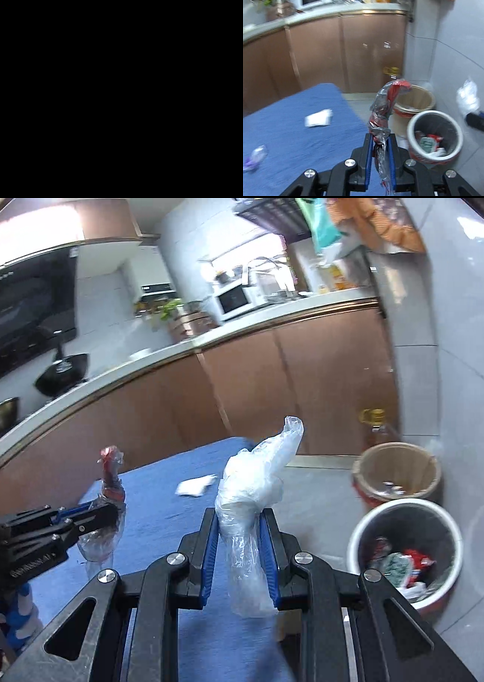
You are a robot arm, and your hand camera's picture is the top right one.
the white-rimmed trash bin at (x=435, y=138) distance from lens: 0.558 m
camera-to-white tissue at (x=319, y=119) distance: 0.356 m
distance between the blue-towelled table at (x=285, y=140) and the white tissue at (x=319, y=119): 0.120 m
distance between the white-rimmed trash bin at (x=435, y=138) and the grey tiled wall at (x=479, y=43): 0.479 m
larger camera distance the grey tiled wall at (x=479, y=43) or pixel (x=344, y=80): pixel (x=344, y=80)
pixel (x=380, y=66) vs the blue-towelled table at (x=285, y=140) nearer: the blue-towelled table at (x=285, y=140)
